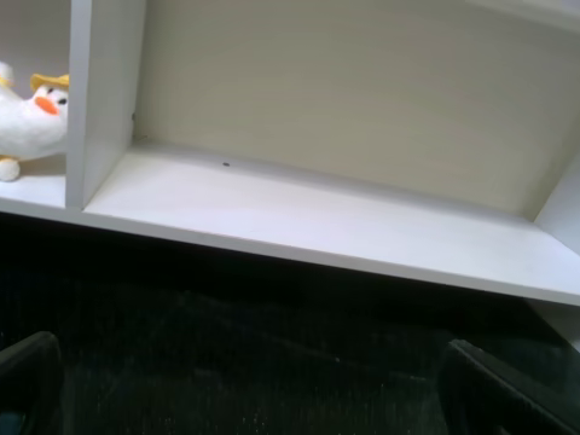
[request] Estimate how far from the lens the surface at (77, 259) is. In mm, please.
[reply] 371
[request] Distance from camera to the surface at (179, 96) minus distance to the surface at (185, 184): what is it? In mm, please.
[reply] 68
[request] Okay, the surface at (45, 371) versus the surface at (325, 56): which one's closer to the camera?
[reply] surface at (45, 371)
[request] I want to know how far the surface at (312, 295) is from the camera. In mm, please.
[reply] 423
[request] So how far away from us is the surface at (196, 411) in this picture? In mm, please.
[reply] 265
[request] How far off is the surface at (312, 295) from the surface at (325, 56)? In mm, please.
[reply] 264
